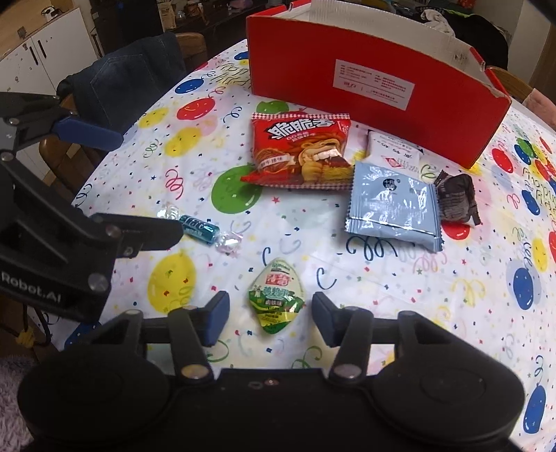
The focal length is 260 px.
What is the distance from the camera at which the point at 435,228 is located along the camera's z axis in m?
0.178

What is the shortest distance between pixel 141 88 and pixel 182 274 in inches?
18.18

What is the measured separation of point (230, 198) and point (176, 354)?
0.538 ft

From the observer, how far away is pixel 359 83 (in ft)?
0.714

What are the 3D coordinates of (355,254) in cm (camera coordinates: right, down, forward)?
(6.2, 1.3, 18.7)

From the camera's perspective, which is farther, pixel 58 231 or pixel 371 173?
pixel 371 173

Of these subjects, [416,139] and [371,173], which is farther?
[416,139]

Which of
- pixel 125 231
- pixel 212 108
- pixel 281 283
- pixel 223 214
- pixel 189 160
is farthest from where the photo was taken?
pixel 212 108

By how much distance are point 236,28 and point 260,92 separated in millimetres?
3209

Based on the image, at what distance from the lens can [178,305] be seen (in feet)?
0.561

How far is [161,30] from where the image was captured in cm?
157.4

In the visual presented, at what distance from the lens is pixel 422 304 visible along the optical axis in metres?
0.165

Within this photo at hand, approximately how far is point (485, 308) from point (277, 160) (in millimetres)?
214

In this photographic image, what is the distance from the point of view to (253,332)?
0.161 metres

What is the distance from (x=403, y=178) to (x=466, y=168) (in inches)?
5.19

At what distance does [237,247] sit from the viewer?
19.2 centimetres

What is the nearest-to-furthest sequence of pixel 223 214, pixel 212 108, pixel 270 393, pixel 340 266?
pixel 270 393
pixel 340 266
pixel 223 214
pixel 212 108

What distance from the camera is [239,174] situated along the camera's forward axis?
22.6 centimetres

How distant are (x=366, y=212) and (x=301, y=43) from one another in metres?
0.180

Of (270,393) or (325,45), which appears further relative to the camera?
(325,45)

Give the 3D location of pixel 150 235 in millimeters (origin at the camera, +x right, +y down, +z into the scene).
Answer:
(-58, -1, 113)

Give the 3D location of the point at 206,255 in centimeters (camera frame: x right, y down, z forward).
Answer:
(-4.9, 1.4, 19.0)

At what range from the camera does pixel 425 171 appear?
22.6 cm
